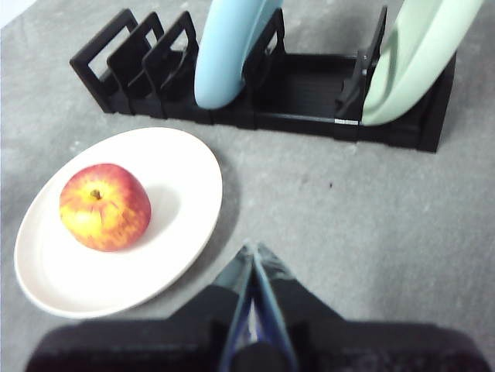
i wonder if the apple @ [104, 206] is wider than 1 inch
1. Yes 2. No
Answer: 1
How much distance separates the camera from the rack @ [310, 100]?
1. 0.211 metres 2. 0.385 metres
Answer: 2
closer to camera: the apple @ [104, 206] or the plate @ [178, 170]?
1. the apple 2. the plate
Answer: 1
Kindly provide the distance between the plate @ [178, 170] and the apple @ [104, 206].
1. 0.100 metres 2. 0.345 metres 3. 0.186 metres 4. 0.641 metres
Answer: 1
